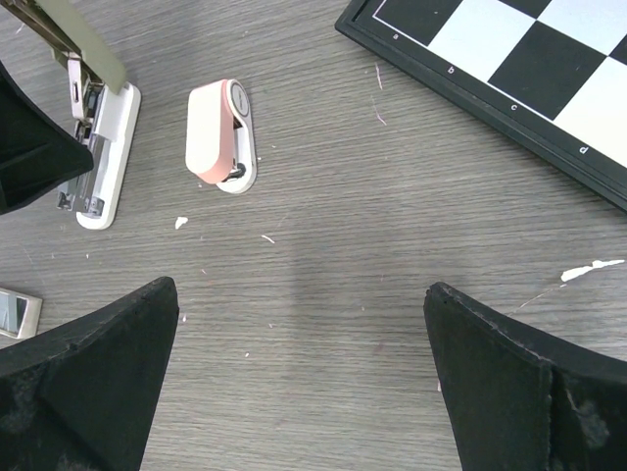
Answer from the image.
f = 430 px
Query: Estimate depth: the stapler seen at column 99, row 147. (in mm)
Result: 280 millimetres
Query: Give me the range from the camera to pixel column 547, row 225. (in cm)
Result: 20.7 centimetres
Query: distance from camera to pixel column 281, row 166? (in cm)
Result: 25.8 centimetres
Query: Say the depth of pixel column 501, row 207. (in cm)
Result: 21.4 centimetres
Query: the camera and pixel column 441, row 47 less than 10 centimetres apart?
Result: no
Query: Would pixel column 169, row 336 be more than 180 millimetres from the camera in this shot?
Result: no
